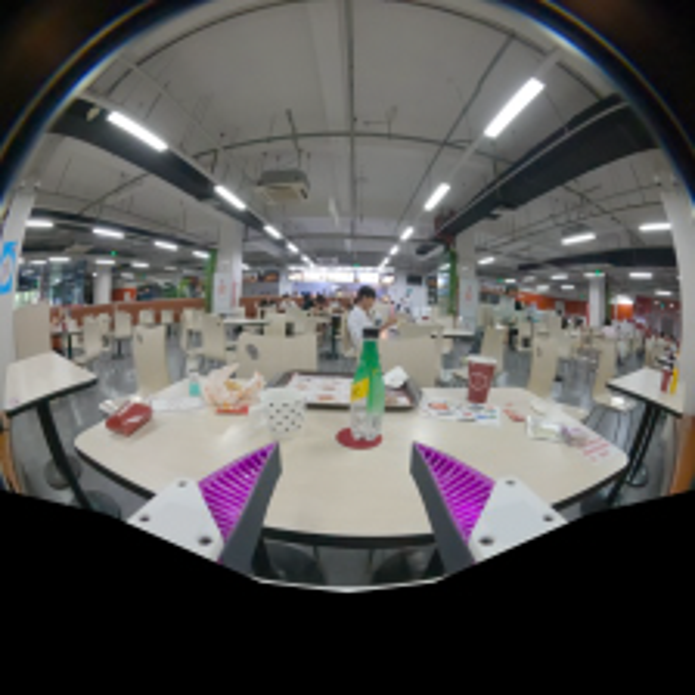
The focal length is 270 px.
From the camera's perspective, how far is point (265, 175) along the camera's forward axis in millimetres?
3922

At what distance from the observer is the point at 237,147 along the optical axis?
120.29 inches

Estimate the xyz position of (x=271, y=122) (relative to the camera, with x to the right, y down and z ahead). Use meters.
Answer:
(-1.051, -3.022, 2.575)

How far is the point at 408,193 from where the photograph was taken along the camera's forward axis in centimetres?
476.1

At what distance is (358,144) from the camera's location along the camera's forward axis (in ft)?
10.489

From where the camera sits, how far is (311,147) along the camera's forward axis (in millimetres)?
3303

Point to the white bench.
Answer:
(187, 451)

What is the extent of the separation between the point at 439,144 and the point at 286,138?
7.259 ft

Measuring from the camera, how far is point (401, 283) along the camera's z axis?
796.2 cm

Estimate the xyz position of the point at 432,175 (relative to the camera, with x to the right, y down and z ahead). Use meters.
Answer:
(1.466, -2.995, 3.899)

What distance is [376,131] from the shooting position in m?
2.835

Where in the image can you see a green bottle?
(367, 383)

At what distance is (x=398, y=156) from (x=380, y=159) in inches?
12.64

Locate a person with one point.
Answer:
[364, 318]

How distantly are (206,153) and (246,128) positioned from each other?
0.934m

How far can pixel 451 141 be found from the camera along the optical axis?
276.9cm

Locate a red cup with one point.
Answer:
[479,380]

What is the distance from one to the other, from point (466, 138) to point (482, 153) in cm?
43.5
